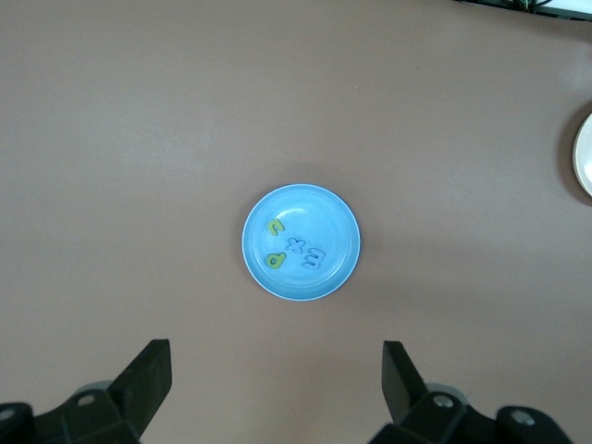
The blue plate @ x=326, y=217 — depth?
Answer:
I'd estimate 62.4 cm.
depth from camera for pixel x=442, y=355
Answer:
I'd say 66.3 cm.
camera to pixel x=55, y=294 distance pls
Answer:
Depth: 62.5 cm.
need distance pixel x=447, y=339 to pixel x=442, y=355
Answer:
It's about 3.1 cm.
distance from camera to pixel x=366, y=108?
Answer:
Looks like 61.1 cm.
